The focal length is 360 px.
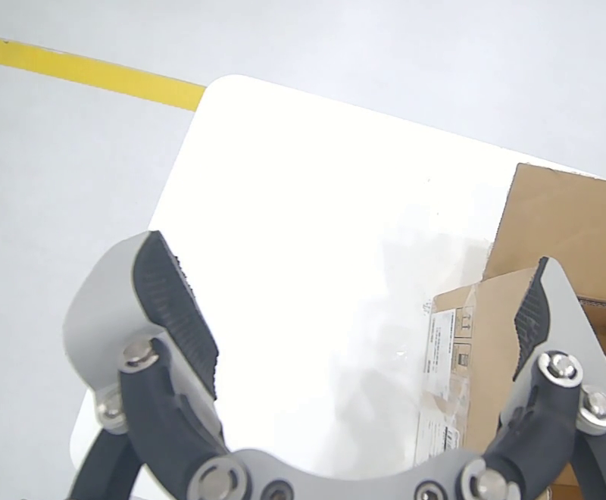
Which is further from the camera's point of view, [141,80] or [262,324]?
[141,80]

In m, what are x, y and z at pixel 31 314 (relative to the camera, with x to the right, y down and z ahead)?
(-0.802, 0.189, 1.158)

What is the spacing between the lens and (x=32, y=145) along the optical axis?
1287 millimetres

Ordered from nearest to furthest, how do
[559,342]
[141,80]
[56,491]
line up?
[559,342], [56,491], [141,80]

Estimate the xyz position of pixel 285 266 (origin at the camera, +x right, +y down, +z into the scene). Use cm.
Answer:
(-2.4, 2.3, 51.6)

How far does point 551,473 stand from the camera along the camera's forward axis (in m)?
0.06

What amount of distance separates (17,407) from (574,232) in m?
1.40

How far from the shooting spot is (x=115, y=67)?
1346mm

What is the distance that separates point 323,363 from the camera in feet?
1.60

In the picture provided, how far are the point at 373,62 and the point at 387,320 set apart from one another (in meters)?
1.17

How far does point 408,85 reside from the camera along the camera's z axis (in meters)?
1.30

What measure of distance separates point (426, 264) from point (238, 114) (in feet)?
1.20

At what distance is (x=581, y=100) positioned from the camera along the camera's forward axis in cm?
127.1

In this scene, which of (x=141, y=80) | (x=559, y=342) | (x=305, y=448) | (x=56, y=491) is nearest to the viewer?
(x=559, y=342)

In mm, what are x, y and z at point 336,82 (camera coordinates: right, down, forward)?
(122, -618, 1314)

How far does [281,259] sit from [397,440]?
11.33 inches

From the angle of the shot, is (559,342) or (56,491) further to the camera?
(56,491)

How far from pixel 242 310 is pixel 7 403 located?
3.356ft

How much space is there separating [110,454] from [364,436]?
444 millimetres

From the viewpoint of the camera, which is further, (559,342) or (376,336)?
(376,336)

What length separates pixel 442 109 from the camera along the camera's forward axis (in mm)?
1280

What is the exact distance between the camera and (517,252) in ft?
1.06

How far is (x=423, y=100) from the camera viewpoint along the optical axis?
1.29m
